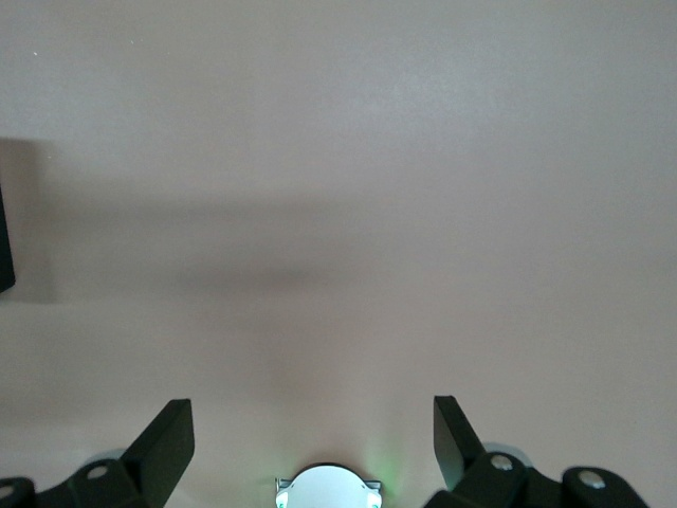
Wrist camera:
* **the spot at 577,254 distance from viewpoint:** 60 cm
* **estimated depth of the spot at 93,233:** 62 cm
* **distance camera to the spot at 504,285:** 62 cm
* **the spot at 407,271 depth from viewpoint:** 61 cm
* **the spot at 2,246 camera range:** 60 cm
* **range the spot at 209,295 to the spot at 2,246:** 31 cm
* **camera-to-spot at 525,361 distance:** 65 cm
